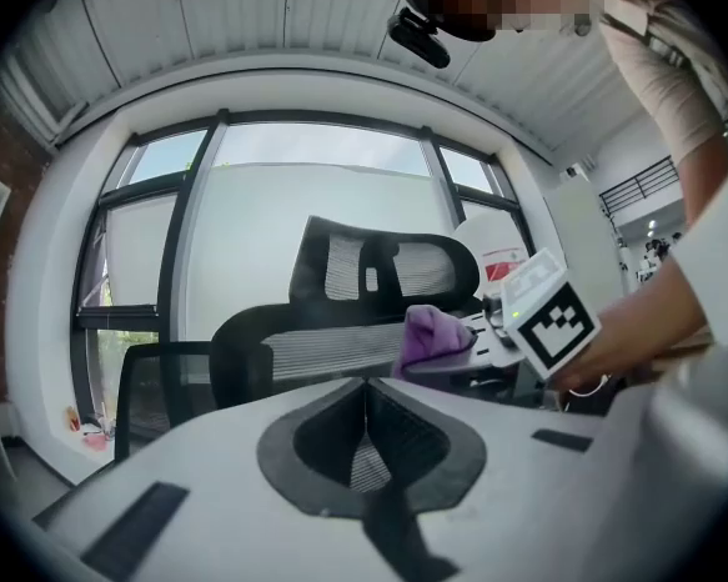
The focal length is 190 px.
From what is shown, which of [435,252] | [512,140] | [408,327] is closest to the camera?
[408,327]

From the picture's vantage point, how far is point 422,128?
1303 mm

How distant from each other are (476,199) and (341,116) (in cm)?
129.2

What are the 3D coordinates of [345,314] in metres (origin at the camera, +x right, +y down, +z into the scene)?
(-0.028, 0.035, 0.279)

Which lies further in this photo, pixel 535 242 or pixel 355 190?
pixel 535 242

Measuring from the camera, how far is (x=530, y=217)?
1.39 metres

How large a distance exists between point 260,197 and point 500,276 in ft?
3.96

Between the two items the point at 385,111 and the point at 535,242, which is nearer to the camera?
the point at 385,111

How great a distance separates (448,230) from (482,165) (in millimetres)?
1151

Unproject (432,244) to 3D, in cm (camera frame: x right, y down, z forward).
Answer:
(14.3, -9.7, 37.2)

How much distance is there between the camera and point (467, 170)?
4.710 ft

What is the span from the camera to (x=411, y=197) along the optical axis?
1168 mm

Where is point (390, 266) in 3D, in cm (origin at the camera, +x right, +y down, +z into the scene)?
(4.8, -4.5, 34.1)

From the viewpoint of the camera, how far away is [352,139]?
1127mm

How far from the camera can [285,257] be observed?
3.032 feet

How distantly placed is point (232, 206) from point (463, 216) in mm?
1465

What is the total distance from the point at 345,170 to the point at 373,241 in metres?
1.01

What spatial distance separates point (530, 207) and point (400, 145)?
4.474 feet

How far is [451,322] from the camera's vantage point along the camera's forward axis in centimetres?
19.1

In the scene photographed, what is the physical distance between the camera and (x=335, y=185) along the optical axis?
40.85 inches

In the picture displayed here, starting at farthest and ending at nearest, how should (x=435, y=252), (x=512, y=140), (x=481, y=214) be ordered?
1. (x=512, y=140)
2. (x=481, y=214)
3. (x=435, y=252)

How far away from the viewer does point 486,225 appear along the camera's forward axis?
1.907 feet

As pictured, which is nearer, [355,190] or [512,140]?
[355,190]
